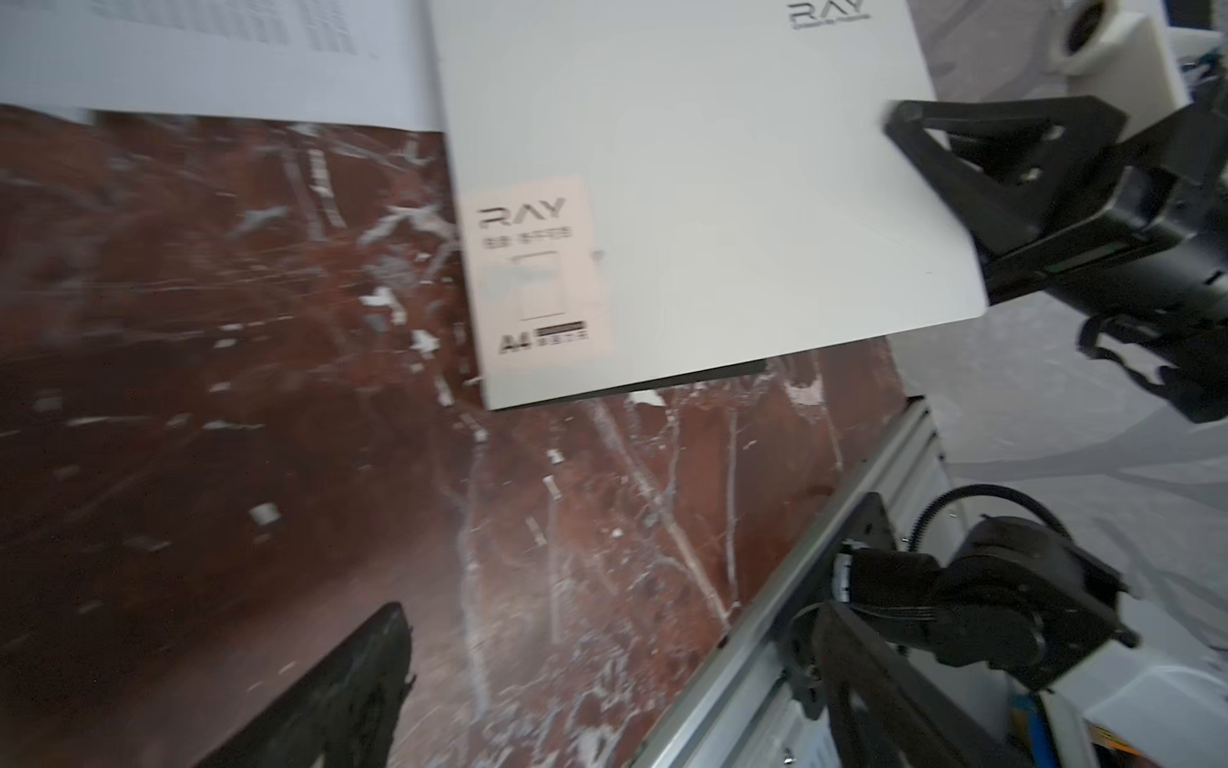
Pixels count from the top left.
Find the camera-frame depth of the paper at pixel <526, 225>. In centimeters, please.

19.4 cm

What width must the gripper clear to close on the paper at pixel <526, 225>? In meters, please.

0.056 m

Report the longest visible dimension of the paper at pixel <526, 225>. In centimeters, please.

7.9 cm

